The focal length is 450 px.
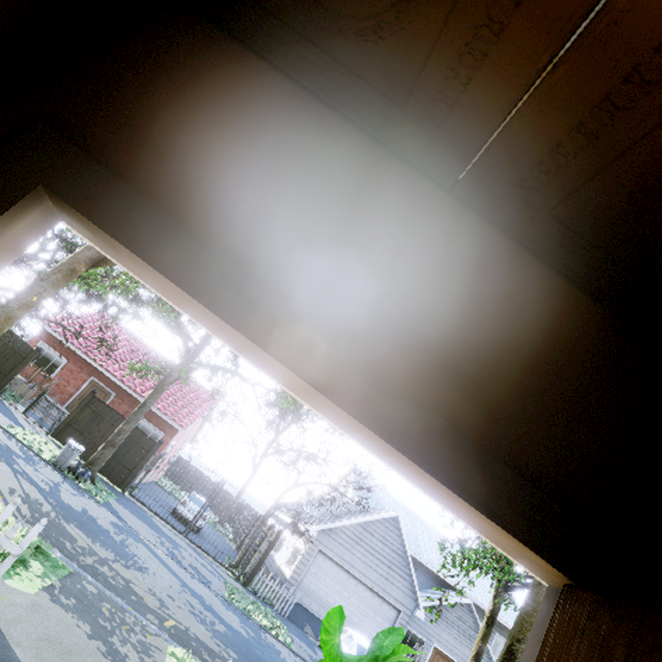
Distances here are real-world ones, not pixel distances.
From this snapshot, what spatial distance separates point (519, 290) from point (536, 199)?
0.76 feet

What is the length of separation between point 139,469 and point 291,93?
833 inches

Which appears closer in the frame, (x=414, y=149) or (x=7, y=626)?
(x=414, y=149)

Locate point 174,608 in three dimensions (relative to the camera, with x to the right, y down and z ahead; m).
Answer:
(-3.80, 6.66, 10.72)

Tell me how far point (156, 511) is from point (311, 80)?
21.4 m

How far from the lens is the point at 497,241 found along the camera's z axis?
48.6 inches

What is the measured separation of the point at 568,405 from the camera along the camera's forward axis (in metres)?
1.13

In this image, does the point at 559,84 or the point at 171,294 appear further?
the point at 171,294

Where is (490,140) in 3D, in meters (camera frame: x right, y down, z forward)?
(0.39, -0.47, 1.12)

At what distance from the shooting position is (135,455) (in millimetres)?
19632

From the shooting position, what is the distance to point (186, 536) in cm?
1926

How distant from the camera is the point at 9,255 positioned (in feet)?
3.34

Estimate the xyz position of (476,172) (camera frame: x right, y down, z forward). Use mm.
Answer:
(370, -407, 1158)

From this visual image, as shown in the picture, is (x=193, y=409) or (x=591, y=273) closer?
(x=591, y=273)

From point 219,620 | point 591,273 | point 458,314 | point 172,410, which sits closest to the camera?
point 458,314

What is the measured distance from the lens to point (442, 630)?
2705 cm

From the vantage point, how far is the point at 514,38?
875 mm

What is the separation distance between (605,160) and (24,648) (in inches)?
284

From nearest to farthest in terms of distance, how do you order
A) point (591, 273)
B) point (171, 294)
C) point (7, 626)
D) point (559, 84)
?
point (559, 84), point (171, 294), point (591, 273), point (7, 626)

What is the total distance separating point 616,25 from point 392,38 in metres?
0.44

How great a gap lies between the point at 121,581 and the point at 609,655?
11548 millimetres

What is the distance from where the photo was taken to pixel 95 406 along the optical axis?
19840 mm

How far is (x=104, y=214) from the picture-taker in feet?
3.21
